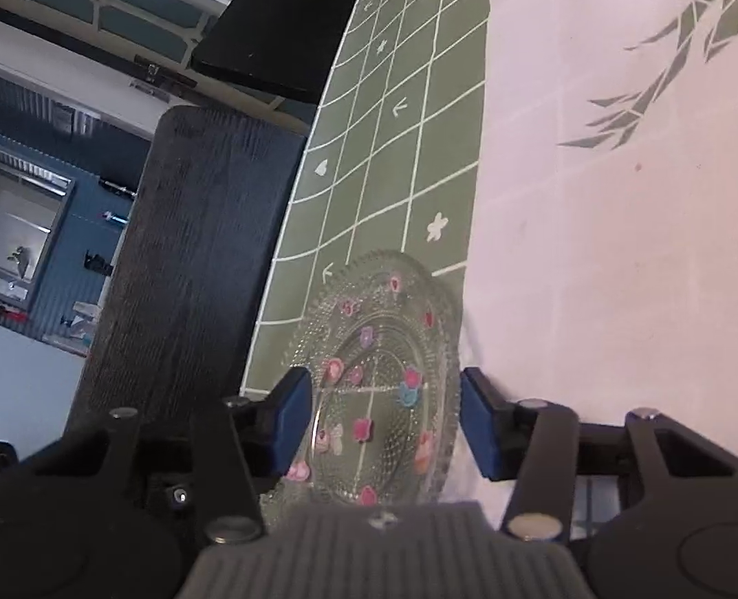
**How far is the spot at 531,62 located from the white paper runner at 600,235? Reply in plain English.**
I'd say 9.5 cm.

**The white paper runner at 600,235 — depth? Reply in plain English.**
I'd estimate 13.8 cm.

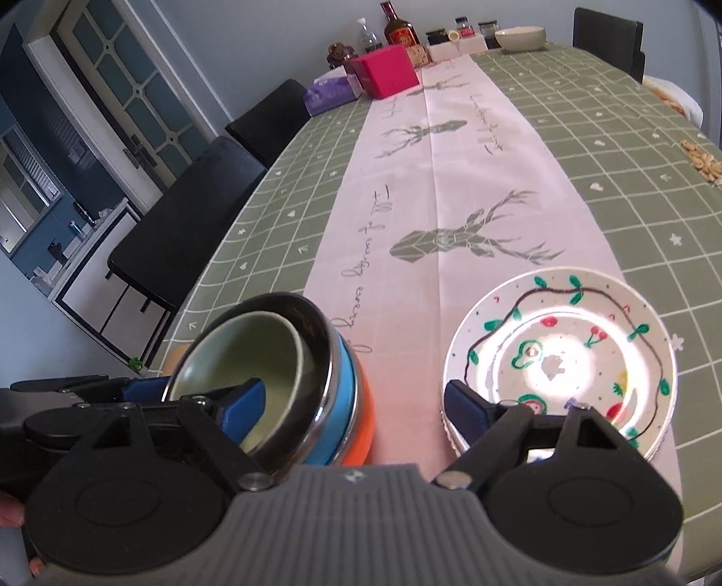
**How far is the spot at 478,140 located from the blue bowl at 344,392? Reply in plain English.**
I'd say 40.4 cm.

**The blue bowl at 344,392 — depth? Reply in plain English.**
I'd estimate 14.9 cm.

